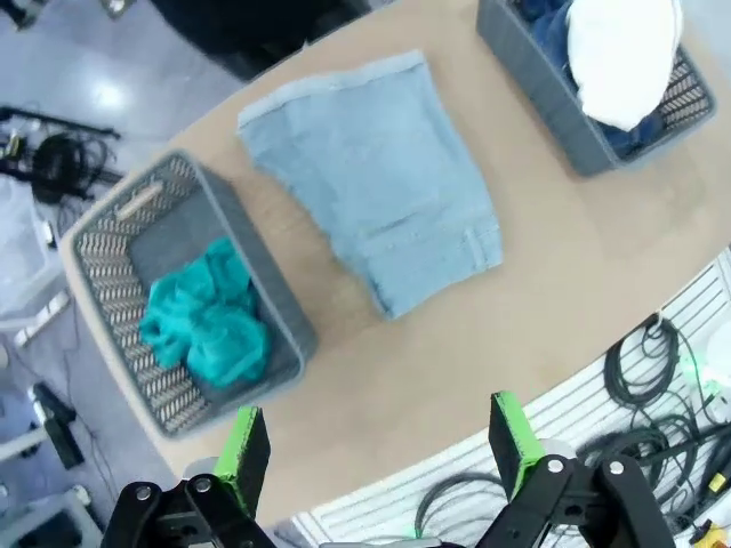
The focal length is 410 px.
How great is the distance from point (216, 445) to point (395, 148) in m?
0.505

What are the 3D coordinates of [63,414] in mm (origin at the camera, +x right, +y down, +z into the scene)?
(-1415, 655, 1499)

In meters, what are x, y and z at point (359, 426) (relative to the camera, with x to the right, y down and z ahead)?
(-0.006, 0.209, 0.548)

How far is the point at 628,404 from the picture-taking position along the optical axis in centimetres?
63.3

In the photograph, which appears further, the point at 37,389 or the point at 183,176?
the point at 37,389

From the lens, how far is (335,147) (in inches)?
20.45

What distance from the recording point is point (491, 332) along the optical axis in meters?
0.526

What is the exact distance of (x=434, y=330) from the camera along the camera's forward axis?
53.3cm

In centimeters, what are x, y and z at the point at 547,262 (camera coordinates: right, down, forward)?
(24.6, -1.9, 51.6)

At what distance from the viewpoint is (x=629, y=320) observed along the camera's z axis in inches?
19.91

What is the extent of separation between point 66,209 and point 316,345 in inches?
66.28

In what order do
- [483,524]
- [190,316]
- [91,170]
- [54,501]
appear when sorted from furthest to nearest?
[54,501]
[91,170]
[483,524]
[190,316]

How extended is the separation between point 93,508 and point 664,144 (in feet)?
8.222

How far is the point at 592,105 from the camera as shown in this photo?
1.234 feet

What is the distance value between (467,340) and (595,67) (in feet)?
1.223

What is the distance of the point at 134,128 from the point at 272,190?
1.367 metres

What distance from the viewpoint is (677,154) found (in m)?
0.488

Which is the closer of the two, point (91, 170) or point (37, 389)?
point (91, 170)

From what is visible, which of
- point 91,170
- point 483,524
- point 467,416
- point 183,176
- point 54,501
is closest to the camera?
point 183,176

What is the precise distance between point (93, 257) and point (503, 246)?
555 millimetres

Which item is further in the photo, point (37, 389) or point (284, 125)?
point (37, 389)

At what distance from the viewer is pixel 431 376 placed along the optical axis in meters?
0.536

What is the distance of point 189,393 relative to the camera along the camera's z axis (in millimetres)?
544
